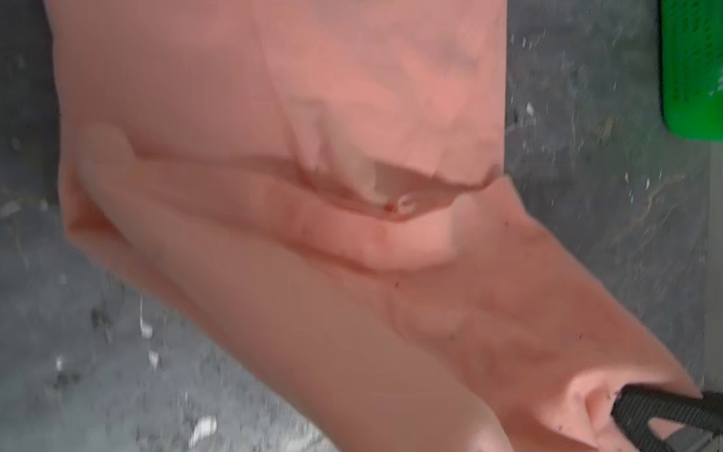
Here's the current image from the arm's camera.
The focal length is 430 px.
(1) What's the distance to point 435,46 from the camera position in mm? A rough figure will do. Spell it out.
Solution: two hundred seventy millimetres
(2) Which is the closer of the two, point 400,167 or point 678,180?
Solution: point 400,167
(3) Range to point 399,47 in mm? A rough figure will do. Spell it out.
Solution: two hundred fifty-nine millimetres
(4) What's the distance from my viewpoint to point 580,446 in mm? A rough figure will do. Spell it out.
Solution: one hundred sixty-five millimetres
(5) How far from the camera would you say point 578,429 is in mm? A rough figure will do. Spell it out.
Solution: one hundred sixty-nine millimetres
